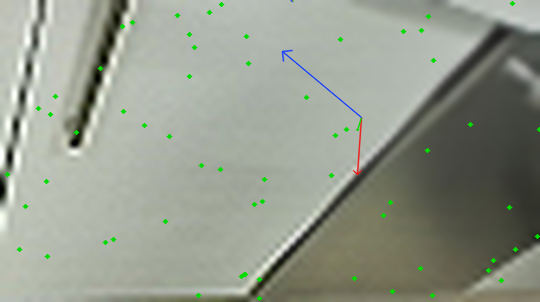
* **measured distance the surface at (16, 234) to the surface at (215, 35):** 44.4 cm
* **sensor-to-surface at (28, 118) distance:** 64.8 cm
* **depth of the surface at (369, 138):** 80.4 cm
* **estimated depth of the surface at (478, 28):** 66.1 cm
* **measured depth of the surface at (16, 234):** 83.0 cm
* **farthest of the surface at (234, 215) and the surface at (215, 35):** the surface at (234, 215)
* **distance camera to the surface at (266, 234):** 98.1 cm
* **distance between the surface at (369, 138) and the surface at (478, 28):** 21.3 cm
